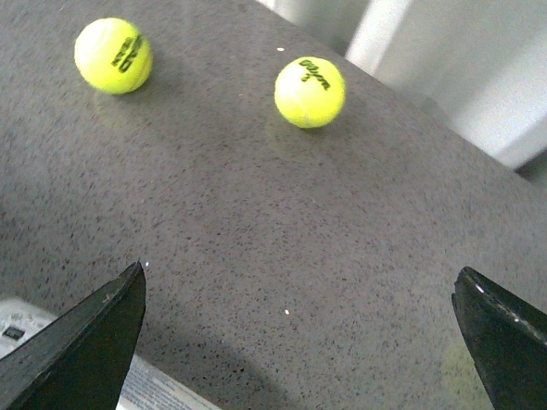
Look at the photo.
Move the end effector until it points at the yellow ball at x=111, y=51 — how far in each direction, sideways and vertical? 6 inches to the left and 1 inch up, then it's aligned.
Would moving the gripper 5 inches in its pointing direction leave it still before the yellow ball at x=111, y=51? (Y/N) Y.
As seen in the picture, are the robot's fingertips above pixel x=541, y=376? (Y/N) Y.
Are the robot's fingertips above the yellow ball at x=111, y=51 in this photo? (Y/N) N.
